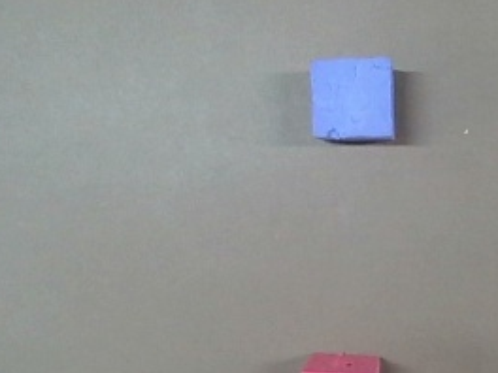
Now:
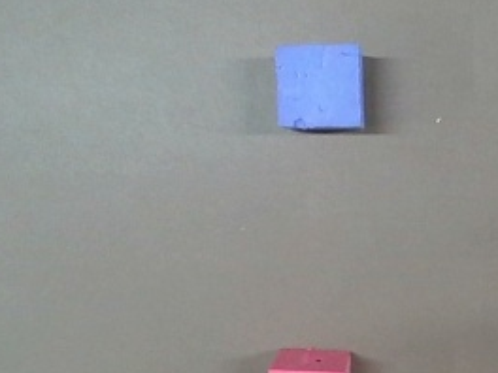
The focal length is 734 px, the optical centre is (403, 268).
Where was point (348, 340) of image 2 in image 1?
[378, 345]
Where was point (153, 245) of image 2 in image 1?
[191, 252]
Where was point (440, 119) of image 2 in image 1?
[468, 130]
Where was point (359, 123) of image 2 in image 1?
[390, 134]
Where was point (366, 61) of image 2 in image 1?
[397, 74]
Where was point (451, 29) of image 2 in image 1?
[479, 43]
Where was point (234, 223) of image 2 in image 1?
[269, 231]
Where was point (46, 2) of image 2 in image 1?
[94, 21]
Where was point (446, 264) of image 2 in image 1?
[473, 271]
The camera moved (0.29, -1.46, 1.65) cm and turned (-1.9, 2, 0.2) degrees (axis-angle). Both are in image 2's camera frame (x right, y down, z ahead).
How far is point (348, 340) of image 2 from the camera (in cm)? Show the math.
Match in image 1: (378, 345)
Lens distortion: small
With the camera's turn undone = (378, 345) rotated by (1.9, -2, -0.2) degrees = (353, 321)
Parallax in y = 321 - 340 = -19 px
Pixels from centre = 321 - 268 = 53 px
Depth = (focal length × move down - pixels from centre × move ahead) / parallax = (734 × (-1.46) - 53 × 1.65) / (-19) = (-1071.64 - 87.45) / (-19) = -1159.09 / (-19) = 61.0 cm
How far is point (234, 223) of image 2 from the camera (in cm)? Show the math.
Match in image 1: (269, 231)
Lens distortion: small
With the camera's turn undone = (269, 231) rotated by (1.9, -2, -0.2) degrees = (242, 207)
Parallax in y = 207 - 223 = -16 px
Pixels from centre = 207 - 268 = -61 px
Depth = (focal length × move down - pixels from centre × move ahead) / parallax = (734 × (-1.46) - (-61) × 1.65) / (-16) = (-1071.64 - (-100.65)) / (-16) = -970.99 / (-16) = 60.7 cm
